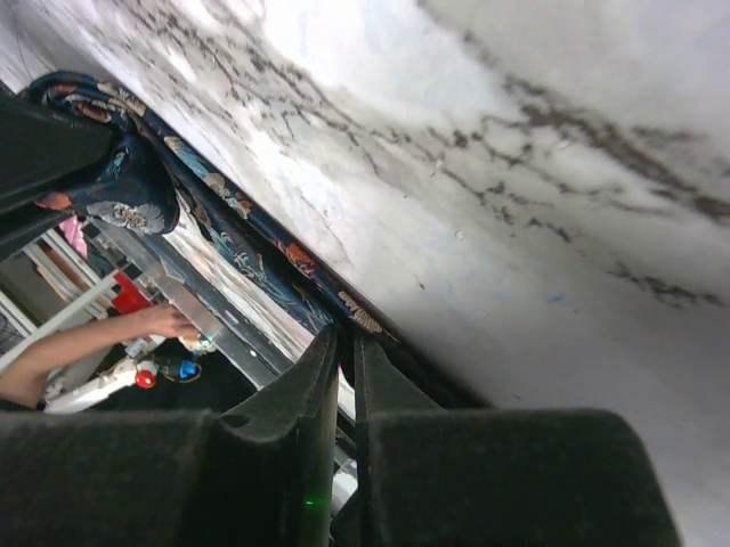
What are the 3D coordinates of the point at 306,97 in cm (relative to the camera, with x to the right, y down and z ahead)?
(-1.1, -3.2, 8.0)

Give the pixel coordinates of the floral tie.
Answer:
(291, 260)

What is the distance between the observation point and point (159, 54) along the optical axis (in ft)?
0.36

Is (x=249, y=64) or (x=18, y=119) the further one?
(x=18, y=119)

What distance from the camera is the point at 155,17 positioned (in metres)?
0.10

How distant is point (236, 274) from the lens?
23.9 cm

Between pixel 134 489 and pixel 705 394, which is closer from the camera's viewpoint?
pixel 134 489

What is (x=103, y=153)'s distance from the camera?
14.8cm

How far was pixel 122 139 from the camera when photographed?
150 mm

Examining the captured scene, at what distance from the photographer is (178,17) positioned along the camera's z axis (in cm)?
9.1

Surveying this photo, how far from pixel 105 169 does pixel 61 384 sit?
3.362 ft

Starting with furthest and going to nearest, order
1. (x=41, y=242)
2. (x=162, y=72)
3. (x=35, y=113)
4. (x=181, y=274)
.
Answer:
(x=41, y=242)
(x=181, y=274)
(x=35, y=113)
(x=162, y=72)

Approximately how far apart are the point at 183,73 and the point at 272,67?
41 millimetres

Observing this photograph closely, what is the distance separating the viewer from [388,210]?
0.289 ft

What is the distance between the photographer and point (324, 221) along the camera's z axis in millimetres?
113

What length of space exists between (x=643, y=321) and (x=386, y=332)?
0.08 metres

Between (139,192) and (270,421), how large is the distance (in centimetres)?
11.1

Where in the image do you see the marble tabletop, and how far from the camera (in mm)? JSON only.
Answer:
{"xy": [548, 137], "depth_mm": 52}

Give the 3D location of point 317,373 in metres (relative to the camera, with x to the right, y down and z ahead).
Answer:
(-0.011, 0.022, 0.100)
